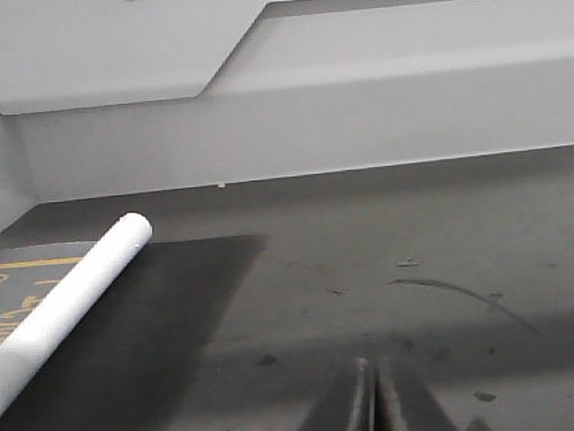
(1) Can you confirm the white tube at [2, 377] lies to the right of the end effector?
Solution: Nope.
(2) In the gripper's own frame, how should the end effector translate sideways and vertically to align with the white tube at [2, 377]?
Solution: 23.8 cm to the left, then 17.7 cm down.
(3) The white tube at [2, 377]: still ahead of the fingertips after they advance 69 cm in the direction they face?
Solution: Nope.
